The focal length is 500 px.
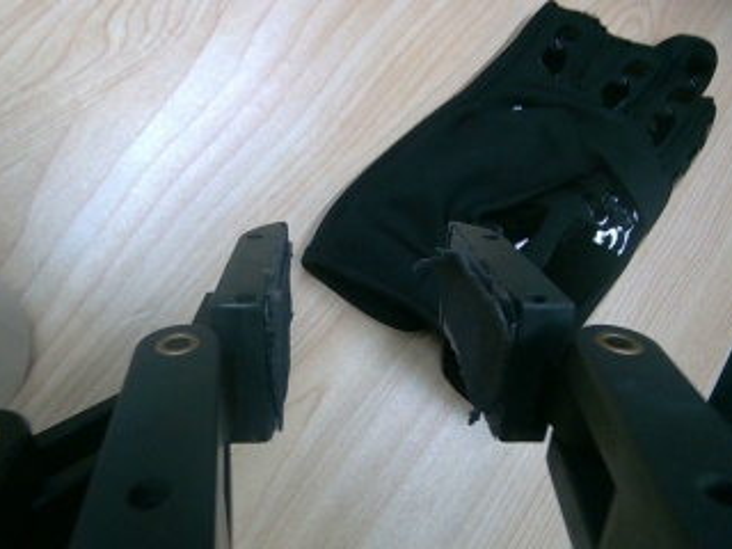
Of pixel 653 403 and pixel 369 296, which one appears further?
pixel 369 296

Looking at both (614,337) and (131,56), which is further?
(131,56)

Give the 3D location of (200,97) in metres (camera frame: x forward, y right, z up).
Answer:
(0.194, -0.067, 0.071)

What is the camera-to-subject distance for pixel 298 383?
172 mm

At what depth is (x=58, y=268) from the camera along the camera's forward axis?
163mm

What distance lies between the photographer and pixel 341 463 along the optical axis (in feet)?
0.55

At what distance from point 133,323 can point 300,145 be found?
9.3 centimetres

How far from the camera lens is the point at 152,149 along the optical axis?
7.22 inches

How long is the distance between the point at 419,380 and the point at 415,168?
0.08m

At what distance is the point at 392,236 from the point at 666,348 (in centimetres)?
12.6

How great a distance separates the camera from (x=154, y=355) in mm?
71

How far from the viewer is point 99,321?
0.16 metres

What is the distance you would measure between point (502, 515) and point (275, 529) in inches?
3.10

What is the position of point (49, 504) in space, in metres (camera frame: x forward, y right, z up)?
(0.059, -0.040, -0.029)

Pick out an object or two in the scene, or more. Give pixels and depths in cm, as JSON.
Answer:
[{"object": "glove", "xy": [559, 147], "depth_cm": 21.1}]

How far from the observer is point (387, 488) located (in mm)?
170

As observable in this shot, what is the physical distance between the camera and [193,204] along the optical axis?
18.1 centimetres
